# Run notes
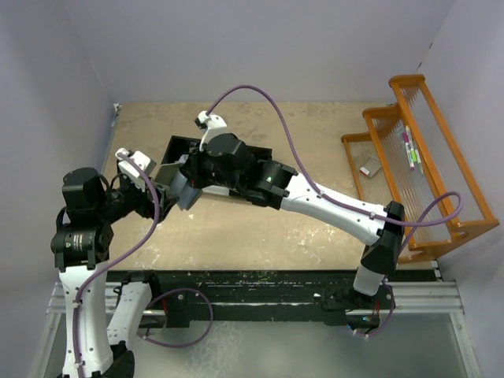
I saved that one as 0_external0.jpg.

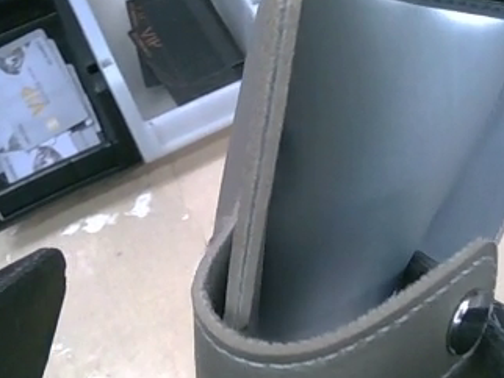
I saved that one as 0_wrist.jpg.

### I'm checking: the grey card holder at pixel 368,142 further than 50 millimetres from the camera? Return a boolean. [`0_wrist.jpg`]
True

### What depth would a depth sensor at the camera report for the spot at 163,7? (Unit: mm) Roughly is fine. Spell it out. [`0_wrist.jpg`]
Four hundred eighty-nine millimetres.

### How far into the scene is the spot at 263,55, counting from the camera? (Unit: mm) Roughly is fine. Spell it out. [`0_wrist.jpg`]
One hundred five millimetres.

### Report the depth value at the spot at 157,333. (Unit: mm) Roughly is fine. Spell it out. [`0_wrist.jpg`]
Four hundred thirty-three millimetres.

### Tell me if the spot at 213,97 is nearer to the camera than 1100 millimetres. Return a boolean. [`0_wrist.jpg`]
True

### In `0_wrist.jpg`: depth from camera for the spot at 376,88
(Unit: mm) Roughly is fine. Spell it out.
One hundred eight millimetres.

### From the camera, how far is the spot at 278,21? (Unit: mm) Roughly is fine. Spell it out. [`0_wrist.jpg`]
Ninety-nine millimetres.

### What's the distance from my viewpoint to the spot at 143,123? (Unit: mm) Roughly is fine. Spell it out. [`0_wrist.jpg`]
Four hundred twenty-five millimetres.

